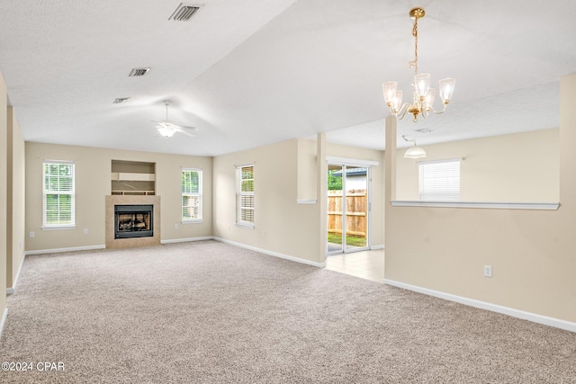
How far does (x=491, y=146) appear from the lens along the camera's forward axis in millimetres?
6473

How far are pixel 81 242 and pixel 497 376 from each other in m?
8.15

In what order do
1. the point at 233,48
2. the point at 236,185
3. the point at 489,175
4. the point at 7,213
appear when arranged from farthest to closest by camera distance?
the point at 236,185 > the point at 489,175 > the point at 7,213 > the point at 233,48

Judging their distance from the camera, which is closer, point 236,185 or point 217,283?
point 217,283

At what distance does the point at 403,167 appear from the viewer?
26.4 ft

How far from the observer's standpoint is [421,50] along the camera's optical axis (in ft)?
9.71

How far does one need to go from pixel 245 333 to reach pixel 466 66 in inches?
130

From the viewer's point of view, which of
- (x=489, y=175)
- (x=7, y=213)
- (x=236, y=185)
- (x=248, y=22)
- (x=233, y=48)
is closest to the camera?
(x=248, y=22)

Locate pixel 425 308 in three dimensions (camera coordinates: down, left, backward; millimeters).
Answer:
(1328, -1570, -3752)

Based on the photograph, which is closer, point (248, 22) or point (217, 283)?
point (248, 22)

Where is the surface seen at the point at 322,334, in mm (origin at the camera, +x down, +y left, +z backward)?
(1308, -317, -2998)

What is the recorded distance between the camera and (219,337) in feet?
9.62

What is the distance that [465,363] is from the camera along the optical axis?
2.49 m

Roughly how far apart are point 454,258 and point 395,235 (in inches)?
33.8

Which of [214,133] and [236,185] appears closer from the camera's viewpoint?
[214,133]

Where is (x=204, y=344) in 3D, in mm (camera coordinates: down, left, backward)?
(1300, 707, -2787)

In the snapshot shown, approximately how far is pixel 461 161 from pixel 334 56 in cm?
502

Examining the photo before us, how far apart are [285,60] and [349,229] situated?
5.48 m

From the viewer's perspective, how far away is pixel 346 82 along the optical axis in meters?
3.74

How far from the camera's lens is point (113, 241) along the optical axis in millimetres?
7945

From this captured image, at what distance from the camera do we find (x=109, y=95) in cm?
396

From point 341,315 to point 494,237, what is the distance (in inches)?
76.1

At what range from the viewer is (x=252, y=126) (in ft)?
19.2
